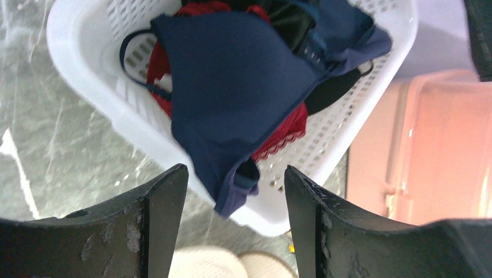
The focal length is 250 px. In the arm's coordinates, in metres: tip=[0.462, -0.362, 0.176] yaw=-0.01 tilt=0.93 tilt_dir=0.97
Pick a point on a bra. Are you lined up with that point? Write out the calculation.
Bra: at (243, 81)
Going straight down, the gripper lands at: (194, 153)
Offset right in the image: about 0.052 m
Offset up in the image: about 0.058 m
Image right, in the arm's axes = (cos(yaw), sin(yaw)) = (cos(-0.01), sin(-0.01)) = (1.000, -0.010)
Image up, in the arm's axes = (-sin(yaw), cos(yaw)) = (0.010, 1.000)
Move = offset right * image right + offset up * image up = 0.052 * (1.000, -0.010) + 0.058 * (0.010, 1.000) = (0.053, 0.057) m
Target = tip + move = (0.462, -0.362) + (0.053, 0.057) = (0.515, -0.305) m
Length of the move = sqrt(0.053^2 + 0.057^2) = 0.078 m
Lined up (within 0.02 m)? 0.078 >= 0.02, so no
